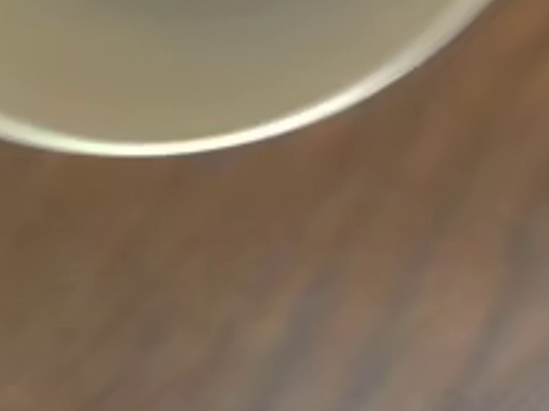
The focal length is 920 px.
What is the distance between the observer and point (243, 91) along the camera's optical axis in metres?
0.197

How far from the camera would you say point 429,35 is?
178 millimetres

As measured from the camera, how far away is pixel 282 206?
0.237m

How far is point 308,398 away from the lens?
0.243 metres

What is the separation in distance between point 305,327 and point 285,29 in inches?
3.03

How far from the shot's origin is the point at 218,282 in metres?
0.242

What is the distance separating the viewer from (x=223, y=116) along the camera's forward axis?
186 millimetres

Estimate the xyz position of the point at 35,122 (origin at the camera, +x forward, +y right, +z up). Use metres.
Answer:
(0.180, -0.048, 0.017)

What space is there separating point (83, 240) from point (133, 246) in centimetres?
1.4

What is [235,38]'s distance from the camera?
0.228 meters

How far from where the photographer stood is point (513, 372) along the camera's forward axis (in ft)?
0.773

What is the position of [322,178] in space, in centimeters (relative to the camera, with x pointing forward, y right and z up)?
(23.5, 1.2, 0.7)

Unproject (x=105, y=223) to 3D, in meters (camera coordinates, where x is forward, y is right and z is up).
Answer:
(0.243, -0.045, -0.005)

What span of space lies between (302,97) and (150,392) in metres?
0.103

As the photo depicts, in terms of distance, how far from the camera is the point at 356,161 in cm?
23.3
